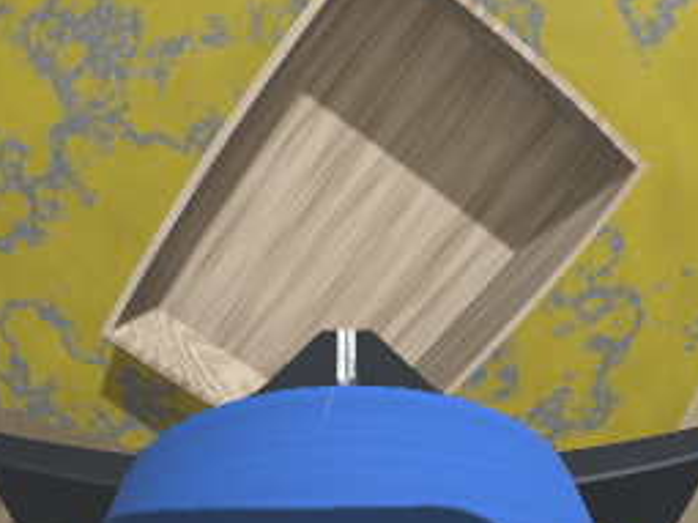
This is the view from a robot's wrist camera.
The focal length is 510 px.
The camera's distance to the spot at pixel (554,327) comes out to 36cm.
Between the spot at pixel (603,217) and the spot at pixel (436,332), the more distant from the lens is the spot at pixel (436,332).
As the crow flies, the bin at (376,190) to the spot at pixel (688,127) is 23cm.
